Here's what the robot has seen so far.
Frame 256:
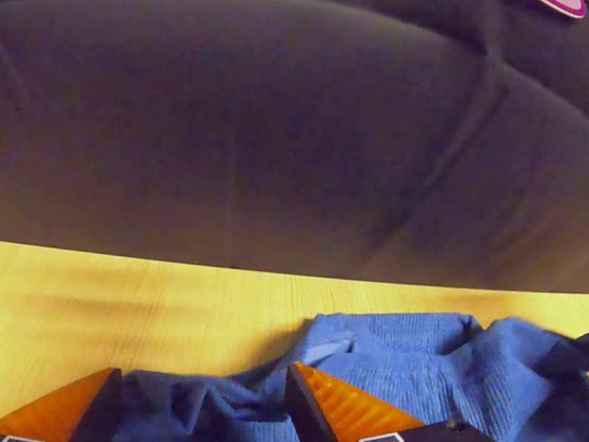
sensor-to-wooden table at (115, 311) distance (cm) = 28.1
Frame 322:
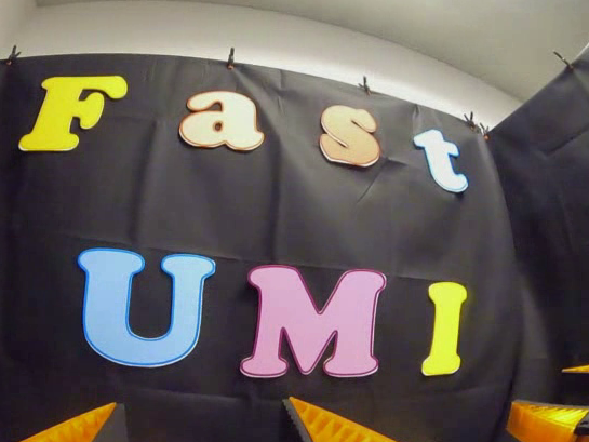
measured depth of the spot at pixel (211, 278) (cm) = 66.3
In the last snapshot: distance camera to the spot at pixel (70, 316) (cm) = 57.0
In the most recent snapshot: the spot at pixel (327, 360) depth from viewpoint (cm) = 68.1
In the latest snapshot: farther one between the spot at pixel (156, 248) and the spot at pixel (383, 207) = spot at pixel (383, 207)
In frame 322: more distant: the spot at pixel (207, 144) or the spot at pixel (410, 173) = spot at pixel (410, 173)
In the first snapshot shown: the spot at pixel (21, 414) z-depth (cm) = 7.0
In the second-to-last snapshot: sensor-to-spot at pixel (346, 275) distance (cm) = 38.0
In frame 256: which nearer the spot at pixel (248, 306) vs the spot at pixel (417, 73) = spot at pixel (417, 73)
